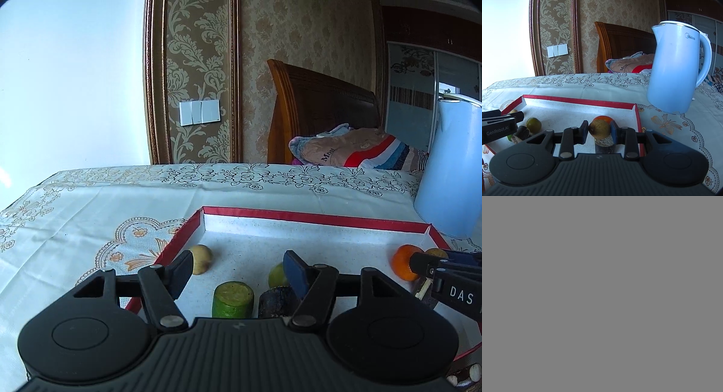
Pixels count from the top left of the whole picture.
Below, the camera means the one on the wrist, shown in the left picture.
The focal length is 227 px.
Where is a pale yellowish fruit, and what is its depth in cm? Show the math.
Position in the image: (201, 259)
Edges: (200, 244), (203, 273)
Size in pixels = sqrt((203 - 200)^2 + (273 - 244)^2) = 29 px
Physical size: about 2.9 cm
Distance from the camera = focal length * physical size / size in pixels = 227 * 2.9 / 29 = 22.7 cm
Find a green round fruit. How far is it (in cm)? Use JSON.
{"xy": [277, 274], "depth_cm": 18.2}
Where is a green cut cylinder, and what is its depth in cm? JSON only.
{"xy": [232, 300], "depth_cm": 15.4}
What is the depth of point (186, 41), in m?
0.649
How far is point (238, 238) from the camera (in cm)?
26.6
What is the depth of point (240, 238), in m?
0.265
